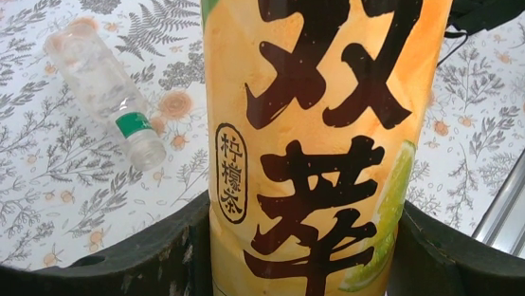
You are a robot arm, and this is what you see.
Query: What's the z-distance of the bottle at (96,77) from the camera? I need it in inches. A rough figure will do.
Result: about 19 in
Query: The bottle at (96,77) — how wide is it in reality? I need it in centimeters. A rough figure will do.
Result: about 7 cm
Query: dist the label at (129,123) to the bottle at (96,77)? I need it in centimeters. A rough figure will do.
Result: about 12 cm
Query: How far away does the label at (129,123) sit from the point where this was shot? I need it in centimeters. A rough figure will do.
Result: about 40 cm
